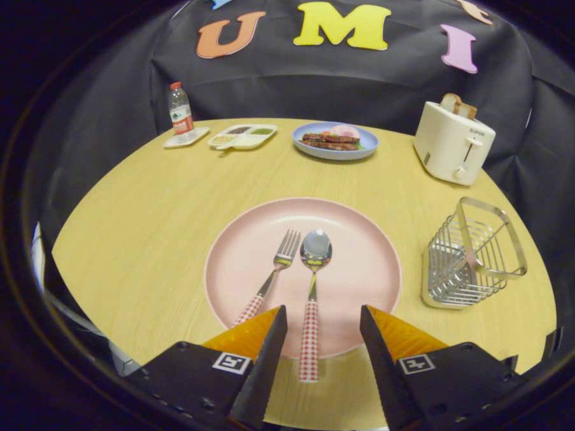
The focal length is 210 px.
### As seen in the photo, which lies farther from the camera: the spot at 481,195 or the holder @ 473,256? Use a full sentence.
Seen from the camera, of the spot at 481,195 and the holder @ 473,256 the further one is the spot at 481,195.

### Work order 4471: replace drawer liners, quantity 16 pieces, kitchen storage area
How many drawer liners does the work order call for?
The work order calls for 16 pieces.

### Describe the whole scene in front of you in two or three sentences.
A light wooden table is set with a large pink plate holding a fork and a spoon with checkered handles. Around it are a wire basket, a white toaster with bread in it, a blue dish of food, a divided tray and a bottle. Behind the table hangs a dark cloth with colorful letters on it.

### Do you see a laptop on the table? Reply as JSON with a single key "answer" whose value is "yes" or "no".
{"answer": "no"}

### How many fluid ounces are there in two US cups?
There are 16 US fluid ounces in two US cups.

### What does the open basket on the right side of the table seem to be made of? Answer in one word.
Metal

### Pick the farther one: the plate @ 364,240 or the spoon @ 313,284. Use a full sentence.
When the plate @ 364,240 and the spoon @ 313,284 are compared by camera distance, the farther is the plate.

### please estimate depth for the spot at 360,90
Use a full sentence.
The distance from the camera to the spot at 360,90 is 567 mm.

